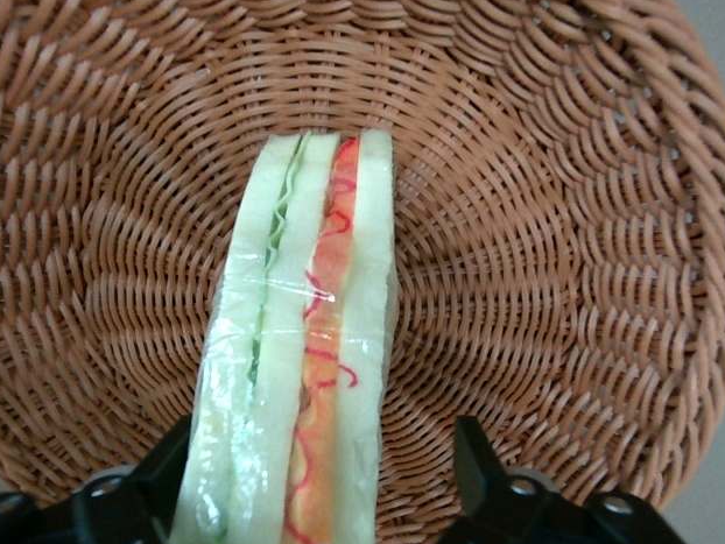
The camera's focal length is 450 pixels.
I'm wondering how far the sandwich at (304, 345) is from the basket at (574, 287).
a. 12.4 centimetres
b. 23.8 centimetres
a.
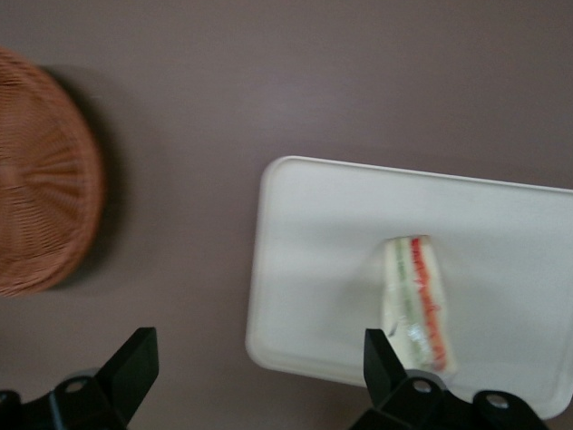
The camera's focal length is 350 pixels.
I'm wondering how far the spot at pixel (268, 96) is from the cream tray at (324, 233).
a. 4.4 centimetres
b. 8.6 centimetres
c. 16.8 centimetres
c.
